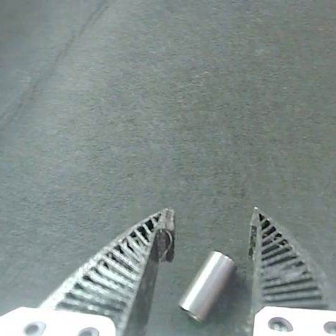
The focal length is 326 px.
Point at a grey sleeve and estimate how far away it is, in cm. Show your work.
Position in the image: (208, 284)
Edge pixels: (190, 314), (227, 256)
Size in pixels = sqrt((227 - 190)^2 + (314 - 256)^2) = 69 px
Actual size: about 3.4 cm
Distance from the camera = focal length * actual size / size in pixels = 326 * 3.4 / 69 = 16.1 cm
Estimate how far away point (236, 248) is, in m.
0.189
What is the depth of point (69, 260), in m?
0.193
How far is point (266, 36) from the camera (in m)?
0.297
